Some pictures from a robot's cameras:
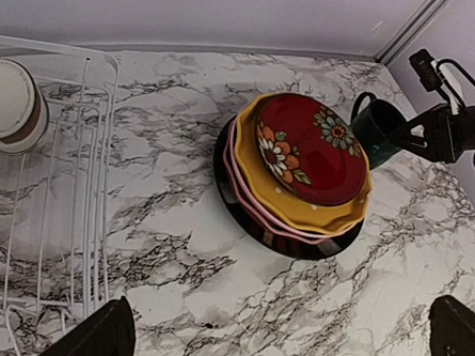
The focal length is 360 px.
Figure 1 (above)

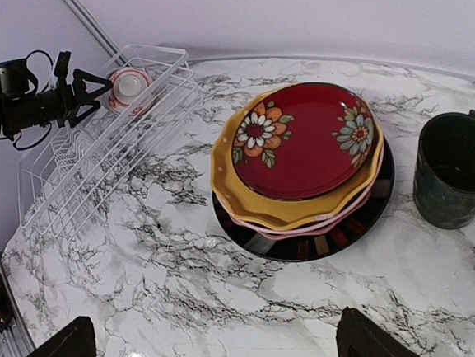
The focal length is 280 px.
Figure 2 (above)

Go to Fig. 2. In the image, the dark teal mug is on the right.
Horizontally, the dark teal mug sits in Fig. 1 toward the right.
